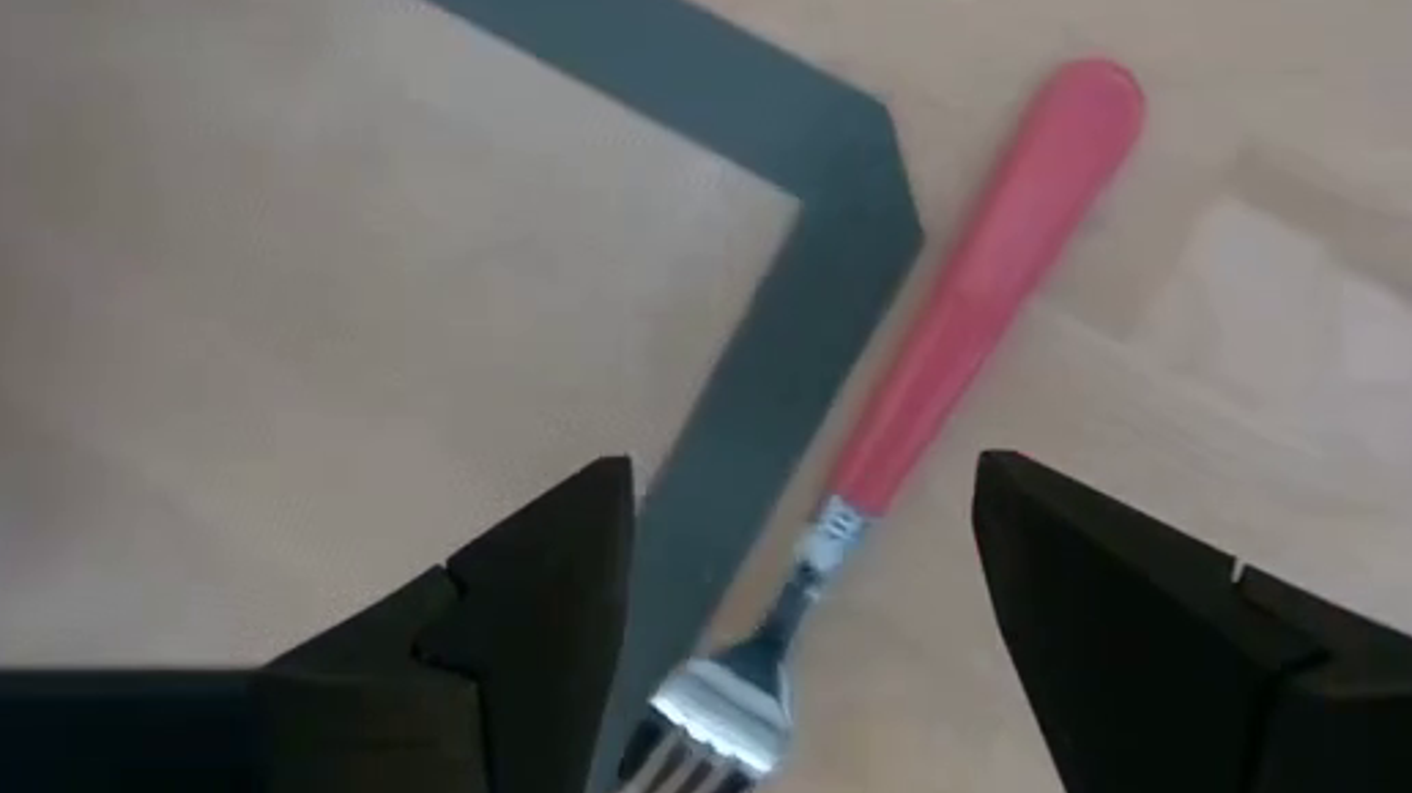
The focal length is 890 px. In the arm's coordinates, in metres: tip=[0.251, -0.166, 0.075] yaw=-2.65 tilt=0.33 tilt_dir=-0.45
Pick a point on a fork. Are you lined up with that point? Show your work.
Fork: pixel (931, 386)
Spot straight below the gripper: (841, 391)
Error right in the picture ~ 0.018 m
Error up in the picture ~ 0.003 m
Picture right, in the arm's axes = (cos(yaw), sin(yaw)) = (cos(-2.65), sin(-2.65)) = (-0.882, -0.472)
Picture up, in the arm's axes = (-sin(yaw), cos(yaw)) = (0.472, -0.882)
Move = error right * picture right + error up * picture up = 0.018 * (-0.882, -0.472) + 0.003 * (0.472, -0.882) = (-0.014, -0.011) m
New position = tip + move = (0.251, -0.166) + (-0.014, -0.011) = (0.237, -0.177) m
Length of the move = sqrt((-0.014)**2 + (-0.011)**2) = 0.018 m
Lined up (within 0.02 m)? 0.018 < 0.02, so yes
